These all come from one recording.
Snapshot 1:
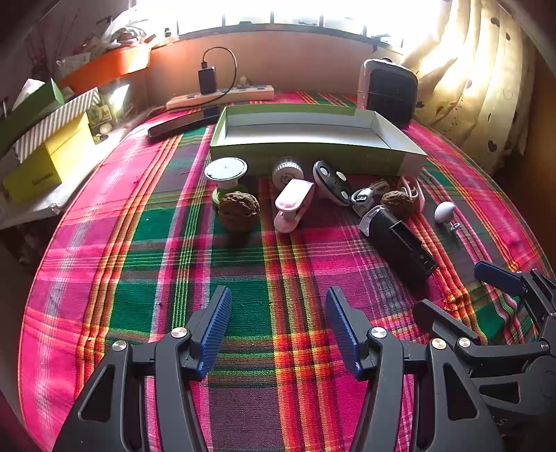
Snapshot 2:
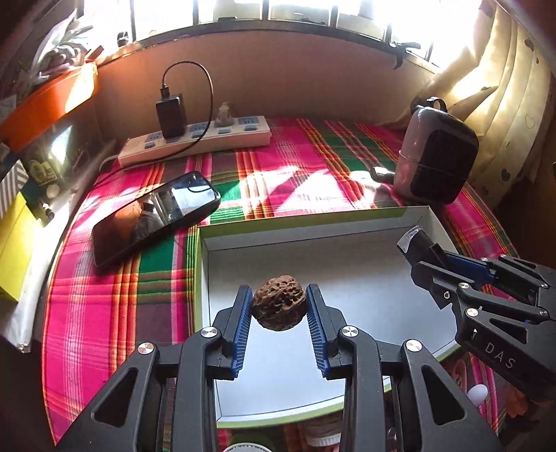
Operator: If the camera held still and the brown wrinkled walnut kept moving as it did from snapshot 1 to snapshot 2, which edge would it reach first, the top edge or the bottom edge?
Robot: The bottom edge.
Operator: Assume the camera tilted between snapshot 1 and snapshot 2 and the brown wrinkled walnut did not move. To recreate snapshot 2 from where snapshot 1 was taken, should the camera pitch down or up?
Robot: Up.
